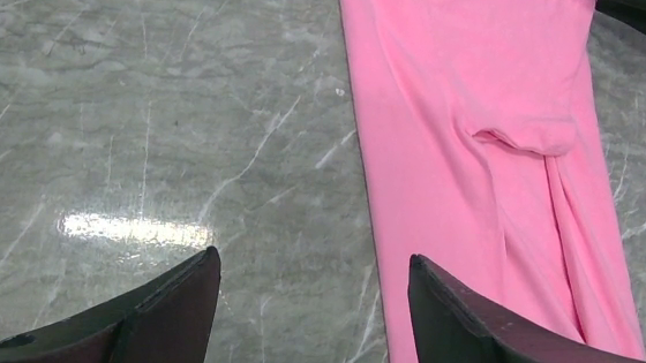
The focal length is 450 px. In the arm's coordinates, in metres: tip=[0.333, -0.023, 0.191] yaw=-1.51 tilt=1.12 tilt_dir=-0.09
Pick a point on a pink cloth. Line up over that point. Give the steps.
Pink cloth: at (466, 22)
Where the gripper would land: (245, 285)
Offset right in the picture ≈ 0.180 m
Offset up in the picture ≈ 0.236 m
Picture right, in the arm's axes = (cos(yaw), sin(yaw)) = (cos(-1.51), sin(-1.51)) = (0.061, -0.998)
Picture up, in the arm's axes = (-sin(yaw), cos(yaw)) = (0.998, 0.061)
Move = offset right × picture right + offset up × picture up = 0.180 × (0.061, -0.998) + 0.236 × (0.998, 0.061) = (0.247, -0.165) m
Goal = tip + move = (0.333, -0.023) + (0.247, -0.165) = (0.580, -0.188) m
Length of the move = √(0.247² + (-0.165)²) = 0.297 m
Lined up before moving (within 0.02 m)? 0.297 ≥ 0.02, so no
